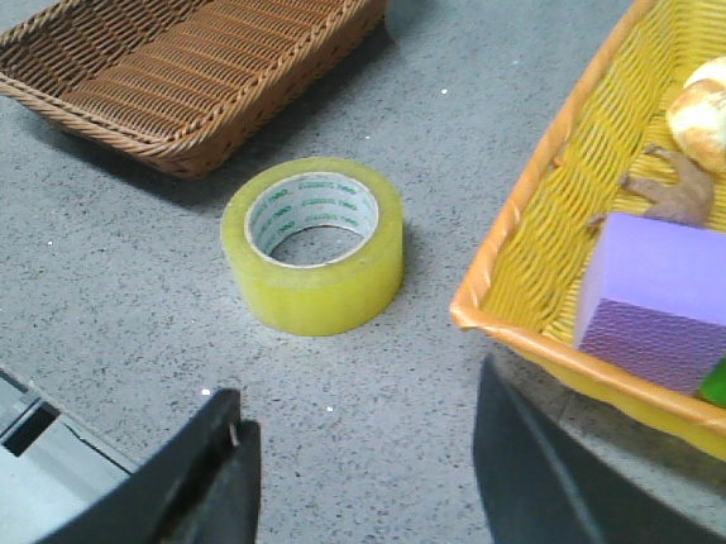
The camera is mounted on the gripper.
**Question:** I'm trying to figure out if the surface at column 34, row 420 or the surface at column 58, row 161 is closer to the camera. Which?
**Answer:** The surface at column 34, row 420.

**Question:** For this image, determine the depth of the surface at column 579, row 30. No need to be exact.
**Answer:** Roughly 0.57 m.

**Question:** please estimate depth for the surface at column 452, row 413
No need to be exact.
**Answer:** Roughly 0.34 m.

